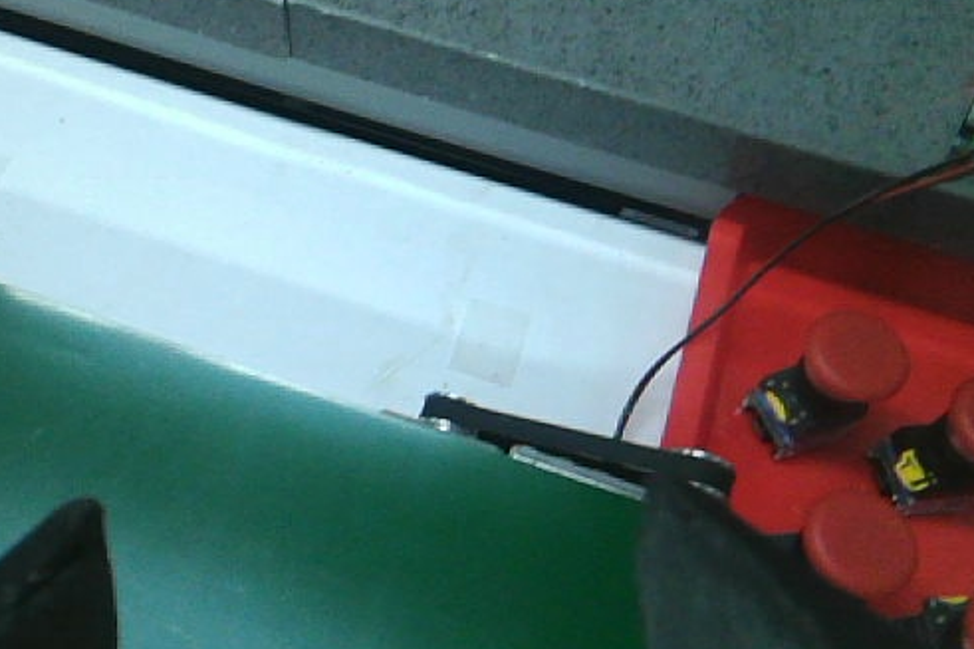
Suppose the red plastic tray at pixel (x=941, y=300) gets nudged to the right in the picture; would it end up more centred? no
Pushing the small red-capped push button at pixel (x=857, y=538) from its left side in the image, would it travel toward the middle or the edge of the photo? the edge
